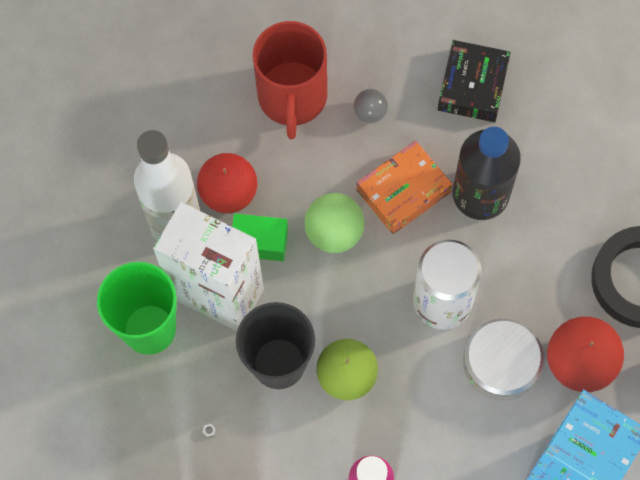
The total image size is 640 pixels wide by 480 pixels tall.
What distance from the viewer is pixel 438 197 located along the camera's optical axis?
1704 millimetres

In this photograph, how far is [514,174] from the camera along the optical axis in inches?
63.49

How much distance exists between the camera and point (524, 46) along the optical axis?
70.18 inches

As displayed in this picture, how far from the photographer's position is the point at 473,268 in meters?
1.566

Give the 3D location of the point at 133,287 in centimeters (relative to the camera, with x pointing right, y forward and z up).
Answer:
(-20.1, 162.9, -5.1)

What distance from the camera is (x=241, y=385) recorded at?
1653mm

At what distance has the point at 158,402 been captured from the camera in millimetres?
1648

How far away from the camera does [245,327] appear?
158.8 cm

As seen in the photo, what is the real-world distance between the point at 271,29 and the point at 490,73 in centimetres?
26.1

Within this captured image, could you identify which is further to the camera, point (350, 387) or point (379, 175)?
point (379, 175)

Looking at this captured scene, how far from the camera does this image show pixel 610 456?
142.2 centimetres

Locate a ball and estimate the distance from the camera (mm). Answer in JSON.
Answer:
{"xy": [370, 105], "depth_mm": 1719}

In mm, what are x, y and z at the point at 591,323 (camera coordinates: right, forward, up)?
(287, 1601, -88)

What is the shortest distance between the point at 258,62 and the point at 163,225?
0.223m

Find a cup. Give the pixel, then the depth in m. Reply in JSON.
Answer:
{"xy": [275, 344], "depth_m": 1.664}

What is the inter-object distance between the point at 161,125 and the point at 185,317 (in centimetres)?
23.4

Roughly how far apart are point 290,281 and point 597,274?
339 millimetres

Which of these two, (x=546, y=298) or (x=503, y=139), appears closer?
(x=503, y=139)
